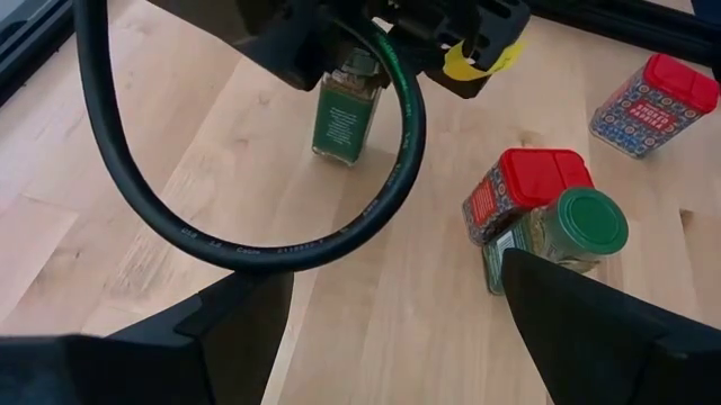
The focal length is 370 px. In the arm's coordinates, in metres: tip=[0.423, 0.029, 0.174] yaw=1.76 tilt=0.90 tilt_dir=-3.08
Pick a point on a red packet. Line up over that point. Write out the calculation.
Red packet: pixel (524, 191)
Spot straight below the gripper: (340, 357)
Gap right in the picture ≈ 0.113 m
Gap up in the picture ≈ 0.094 m
Picture right, in the arm's axes = (cos(yaw), sin(yaw)) = (cos(1.76), sin(1.76)) = (-0.188, 0.982)
Picture up, in the arm's axes = (-sin(yaw), cos(yaw)) = (-0.982, -0.188)
Move = gap right × picture right + gap up × picture up = 0.113 × (-0.188, 0.982) + 0.094 × (-0.982, -0.188) = (-0.114, 0.093) m
Target = tip + move = (0.423, 0.029) + (-0.114, 0.093) = (0.309, 0.122) m
Length of the move = √((-0.114)² + 0.093²) = 0.147 m
Lined up already (within 0.02 m)? 0.147 ≥ 0.02, so no
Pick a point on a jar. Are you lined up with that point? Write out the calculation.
Jar: pixel (569, 226)
Spot straight below the gripper: (340, 357)
Gap right in the picture ≈ 0.120 m
Gap up in the picture ≈ 0.057 m
Picture right, in the arm's axes = (cos(yaw), sin(yaw)) = (cos(1.76), sin(1.76)) = (-0.188, 0.982)
Picture up, in the arm's axes = (-sin(yaw), cos(yaw)) = (-0.982, -0.188)
Move = gap right × picture right + gap up × picture up = 0.120 × (-0.188, 0.982) + 0.057 × (-0.982, -0.188) = (-0.079, 0.107) m
Target = tip + move = (0.423, 0.029) + (-0.079, 0.107) = (0.344, 0.136) m
Length of the move = √((-0.079)² + 0.107²) = 0.133 m
Lined up (within 0.02 m)? 0.133 ≥ 0.02, so no
